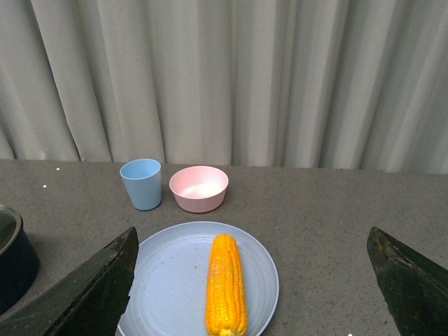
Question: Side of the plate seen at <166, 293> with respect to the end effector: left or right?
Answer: left

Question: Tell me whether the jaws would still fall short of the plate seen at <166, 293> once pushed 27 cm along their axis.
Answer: no

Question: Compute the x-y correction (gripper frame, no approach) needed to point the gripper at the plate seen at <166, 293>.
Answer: left 0.089 m / down 0.272 m

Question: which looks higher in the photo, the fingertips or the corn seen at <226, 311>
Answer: the fingertips

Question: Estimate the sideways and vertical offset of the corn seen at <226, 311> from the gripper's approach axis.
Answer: left 0.006 m / down 0.229 m

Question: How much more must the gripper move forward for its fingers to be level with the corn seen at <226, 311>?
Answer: 0.120 m

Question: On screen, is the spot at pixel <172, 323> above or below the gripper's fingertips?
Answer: below

